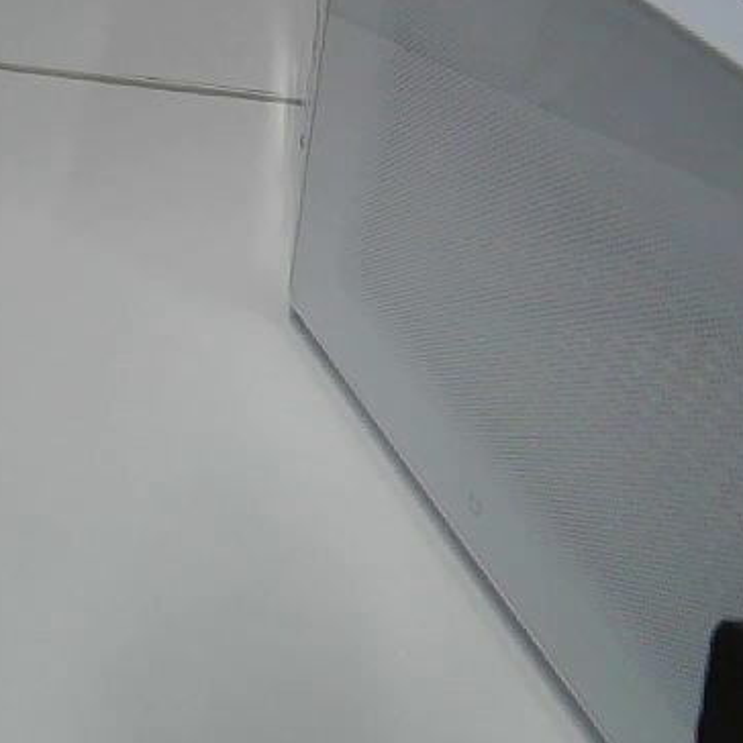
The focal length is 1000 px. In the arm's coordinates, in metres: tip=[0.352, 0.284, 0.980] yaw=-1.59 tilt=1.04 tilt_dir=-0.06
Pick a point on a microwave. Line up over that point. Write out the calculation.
Microwave: pixel (619, 421)
Where the gripper would land: below the image
Gap right in the image: about 0.114 m
Gap up in the image: about 0.159 m
Image right, in the arm's axes = (cos(yaw), sin(yaw)) = (cos(-1.59), sin(-1.59)) = (-0.019, -1.000)
Image up, in the arm's axes = (-sin(yaw), cos(yaw)) = (1.000, -0.019)
Move = gap right * image right + gap up * image up = 0.114 * (-0.019, -1.000) + 0.159 * (1.000, -0.019) = (0.157, -0.117) m
Target = tip + move = (0.352, 0.284) + (0.157, -0.117) = (0.509, 0.167) m
Length of the move = sqrt(0.157^2 + (-0.117)^2) = 0.196 m
Lined up to begin with (within 0.02 m)? 0.196 >= 0.02, so no
